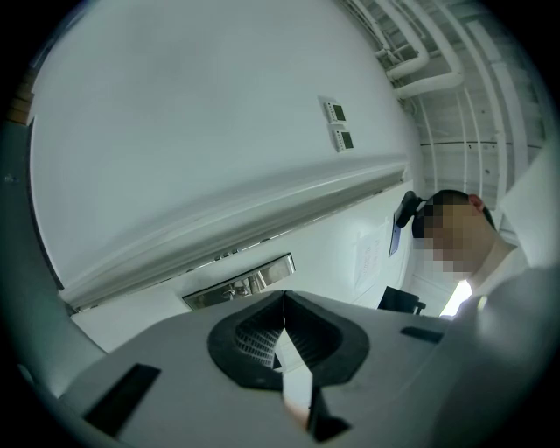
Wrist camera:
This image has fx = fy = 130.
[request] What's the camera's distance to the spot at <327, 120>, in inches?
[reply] approximately 15.5 inches
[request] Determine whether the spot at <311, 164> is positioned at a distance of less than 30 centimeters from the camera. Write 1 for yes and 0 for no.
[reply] 0
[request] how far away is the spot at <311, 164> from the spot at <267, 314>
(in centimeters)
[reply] approximately 42.4 centimeters
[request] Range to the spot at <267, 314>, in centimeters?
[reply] approximately 7.9 centimeters
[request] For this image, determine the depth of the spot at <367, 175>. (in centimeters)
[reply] approximately 51.6 centimeters
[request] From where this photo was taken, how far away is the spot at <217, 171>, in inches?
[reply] approximately 11.9 inches
